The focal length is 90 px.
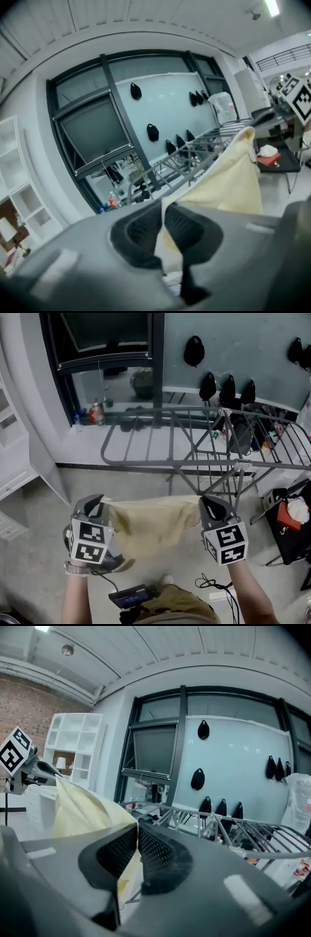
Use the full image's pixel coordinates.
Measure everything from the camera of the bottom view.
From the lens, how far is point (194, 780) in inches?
42.79

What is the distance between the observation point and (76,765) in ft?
3.390

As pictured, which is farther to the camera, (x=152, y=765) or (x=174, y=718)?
(x=152, y=765)

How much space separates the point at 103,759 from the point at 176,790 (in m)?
1.137

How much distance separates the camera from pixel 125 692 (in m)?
1.139

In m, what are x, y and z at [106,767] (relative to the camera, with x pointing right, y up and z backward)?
(-0.714, 0.209, -1.213)

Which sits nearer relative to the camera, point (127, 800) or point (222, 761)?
point (222, 761)

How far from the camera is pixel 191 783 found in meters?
1.116

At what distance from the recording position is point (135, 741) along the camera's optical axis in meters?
1.539

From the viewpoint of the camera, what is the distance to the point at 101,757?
1.270 meters

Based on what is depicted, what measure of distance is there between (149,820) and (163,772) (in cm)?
74.8

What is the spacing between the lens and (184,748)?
3.815 ft

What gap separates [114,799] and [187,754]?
1319 mm

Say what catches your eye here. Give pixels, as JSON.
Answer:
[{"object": "cloth", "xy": [82, 812]}]

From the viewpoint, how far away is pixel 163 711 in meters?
1.337

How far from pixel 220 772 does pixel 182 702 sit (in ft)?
3.481

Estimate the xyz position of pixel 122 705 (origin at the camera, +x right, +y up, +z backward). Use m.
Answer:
(-0.495, 1.260, -1.163)
